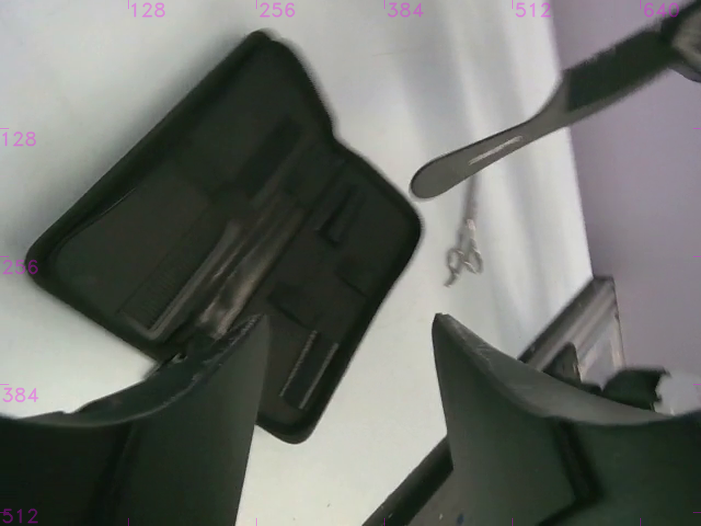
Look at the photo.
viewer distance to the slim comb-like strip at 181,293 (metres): 0.268
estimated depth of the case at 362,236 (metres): 0.359
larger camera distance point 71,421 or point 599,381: point 599,381
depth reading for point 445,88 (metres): 0.466
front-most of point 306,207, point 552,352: point 306,207
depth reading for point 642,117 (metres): 0.651
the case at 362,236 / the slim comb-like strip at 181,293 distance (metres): 0.153
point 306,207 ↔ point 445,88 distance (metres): 0.241
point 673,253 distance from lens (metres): 0.697
